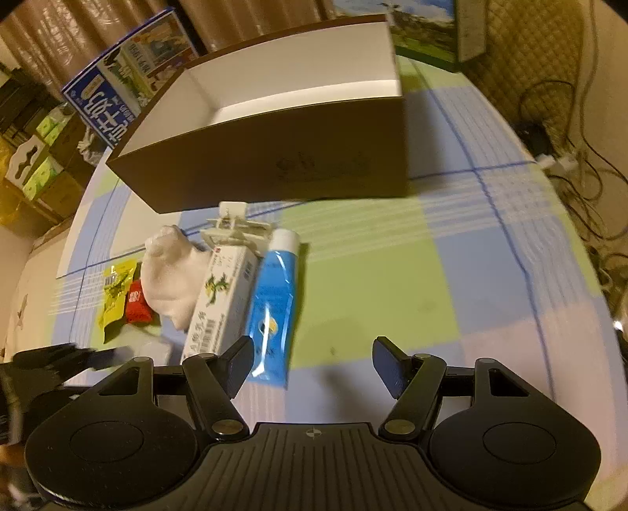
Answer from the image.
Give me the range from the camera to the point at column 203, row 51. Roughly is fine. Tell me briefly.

I'd say 1130 mm.

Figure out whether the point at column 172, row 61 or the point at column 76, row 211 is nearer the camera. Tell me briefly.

The point at column 172, row 61 is closer.

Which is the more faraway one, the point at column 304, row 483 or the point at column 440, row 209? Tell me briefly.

The more distant is the point at column 440, row 209.

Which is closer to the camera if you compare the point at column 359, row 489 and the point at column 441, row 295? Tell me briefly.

That's the point at column 359, row 489.

